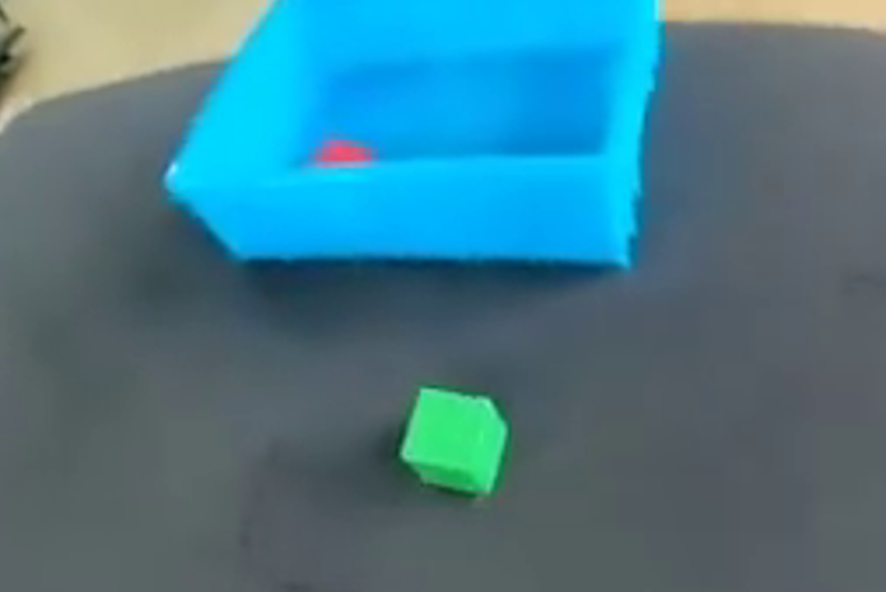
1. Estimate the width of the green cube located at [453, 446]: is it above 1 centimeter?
Yes.
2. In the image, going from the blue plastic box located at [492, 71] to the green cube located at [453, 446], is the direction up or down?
Down.
